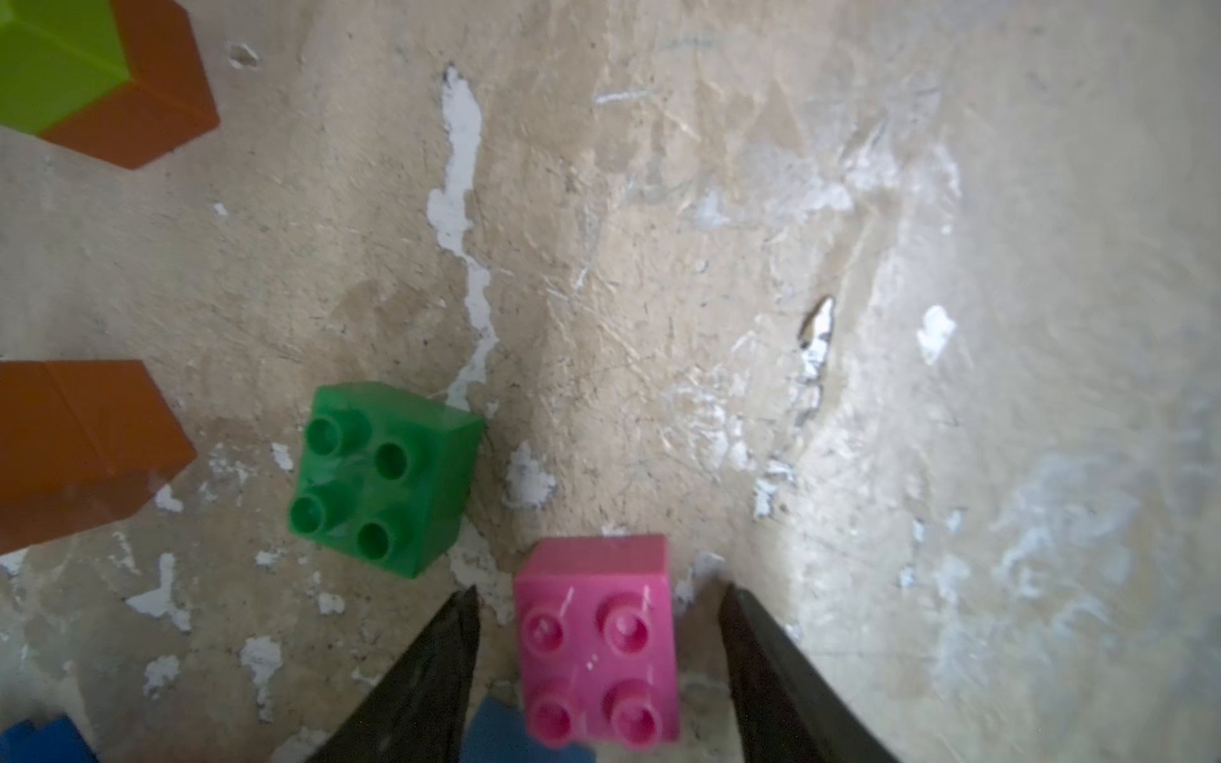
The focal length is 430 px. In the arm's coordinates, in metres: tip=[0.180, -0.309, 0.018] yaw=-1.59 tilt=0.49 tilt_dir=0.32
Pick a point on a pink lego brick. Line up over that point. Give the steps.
Pink lego brick: pixel (598, 638)
Going straight down, the gripper lands at: (606, 616)
Gap right in the image ≈ 0.000 m
Gap up in the image ≈ 0.003 m
Image right, in the arm's axes = (cos(yaw), sin(yaw)) = (cos(-1.59), sin(-1.59)) = (-0.019, -1.000)
Image up, in the arm's axes = (-sin(yaw), cos(yaw)) = (1.000, -0.019)
Move = gap right × image right + gap up × image up = 0.000 × (-0.019, -1.000) + 0.003 × (1.000, -0.019) = (0.003, 0.000) m
Target = tip + move = (0.180, -0.309) + (0.003, 0.000) = (0.183, -0.309) m
Length of the move = √(0.003² + 0.000²) = 0.003 m
Lined up already (within 0.02 m)? 0.003 < 0.02, so yes
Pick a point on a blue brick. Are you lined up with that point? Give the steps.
Blue brick: pixel (491, 730)
Going straight down, the gripper lands at: (606, 616)
Gap right in the image ≈ -0.028 m
Gap up in the image ≈ -0.029 m
Image right, in the arm's axes = (cos(yaw), sin(yaw)) = (cos(-1.59), sin(-1.59)) = (-0.019, -1.000)
Image up, in the arm's axes = (-sin(yaw), cos(yaw)) = (1.000, -0.019)
Move = gap right × image right + gap up × image up = -0.028 × (-0.019, -1.000) + (-0.029) × (1.000, -0.019) = (-0.028, 0.029) m
Target = tip + move = (0.180, -0.309) + (-0.028, 0.029) = (0.152, -0.280) m
Length of the move = √((-0.028)² + 0.029²) = 0.040 m
Lined up (within 0.02 m)? 0.040 ≥ 0.02, so no
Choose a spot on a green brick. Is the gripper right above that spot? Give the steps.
Green brick: pixel (383, 475)
Going straight down, the gripper lands at: (606, 616)
Gap right in the image ≈ -0.044 m
Gap up in the image ≈ 0.031 m
Image right, in the arm's axes = (cos(yaw), sin(yaw)) = (cos(-1.59), sin(-1.59)) = (-0.019, -1.000)
Image up, in the arm's axes = (-sin(yaw), cos(yaw)) = (1.000, -0.019)
Move = gap right × image right + gap up × image up = -0.044 × (-0.019, -1.000) + 0.031 × (1.000, -0.019) = (0.032, 0.043) m
Target = tip + move = (0.180, -0.309) + (0.032, 0.043) = (0.212, -0.266) m
Length of the move = √(0.032² + 0.043²) = 0.054 m
Lined up (within 0.02 m)? 0.054 ≥ 0.02, so no
